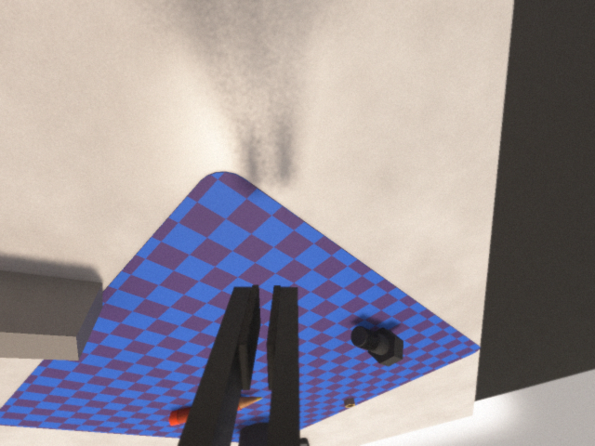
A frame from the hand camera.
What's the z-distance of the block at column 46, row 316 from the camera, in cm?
Estimated at 13.6cm.

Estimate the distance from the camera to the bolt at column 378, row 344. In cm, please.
22.0cm from the camera.

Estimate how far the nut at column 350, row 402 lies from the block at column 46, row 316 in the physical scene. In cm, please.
It's about 33.2cm.

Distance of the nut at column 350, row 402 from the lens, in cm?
34.4cm.

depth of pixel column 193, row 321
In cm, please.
About 19.6cm from the camera.

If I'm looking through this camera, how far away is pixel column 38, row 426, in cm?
Around 27.4cm.

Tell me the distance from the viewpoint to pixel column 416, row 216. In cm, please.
It's 16.0cm away.

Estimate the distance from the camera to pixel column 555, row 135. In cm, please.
Estimated at 109.6cm.

